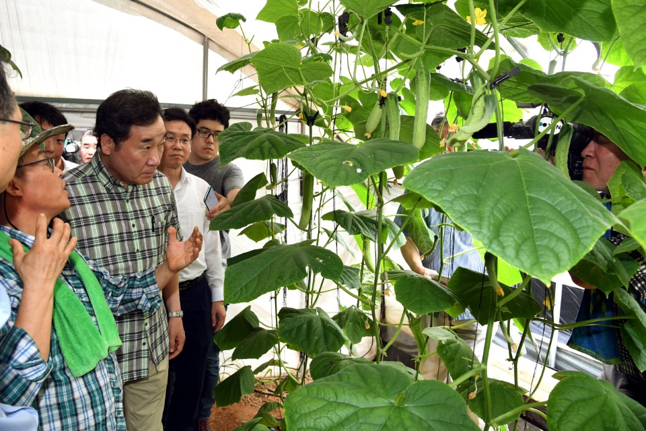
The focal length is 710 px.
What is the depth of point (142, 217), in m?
2.708
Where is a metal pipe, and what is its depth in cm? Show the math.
Location: (204, 68)
Edge pixels: (204, 100), (205, 36)
Span in pixels = √((205 − 204)² + (100 − 36)²) = 64 px
Actual span ≈ 40.2 cm
Distance = focal length × actual span ÷ span in pixels = 710 × 40.2 ÷ 64 = 446.0 cm
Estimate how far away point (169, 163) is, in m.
3.212
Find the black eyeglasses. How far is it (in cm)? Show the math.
Location: (46, 159)
Edge pixels: (15, 167), (53, 161)
Span in pixels = √((53 − 15)² + (167 − 161)²) = 38 px
Actual span ≈ 11.8 cm
Distance = focal length × actual span ÷ span in pixels = 710 × 11.8 ÷ 38 = 220.5 cm
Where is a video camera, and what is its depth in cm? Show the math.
Location: (541, 126)
Edge pixels: (487, 124), (584, 147)
Span in pixels = √((584 − 487)² + (147 − 124)²) = 100 px
Actual span ≈ 26.7 cm
Distance = focal length × actual span ÷ span in pixels = 710 × 26.7 ÷ 100 = 189.6 cm
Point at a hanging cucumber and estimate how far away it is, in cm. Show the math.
Location: (421, 106)
Edge pixels: (418, 147), (422, 63)
Span in pixels = √((422 − 418)² + (147 − 63)²) = 84 px
Actual span ≈ 21.0 cm
Distance = focal length × actual span ÷ span in pixels = 710 × 21.0 ÷ 84 = 177.5 cm
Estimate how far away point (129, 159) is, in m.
2.616
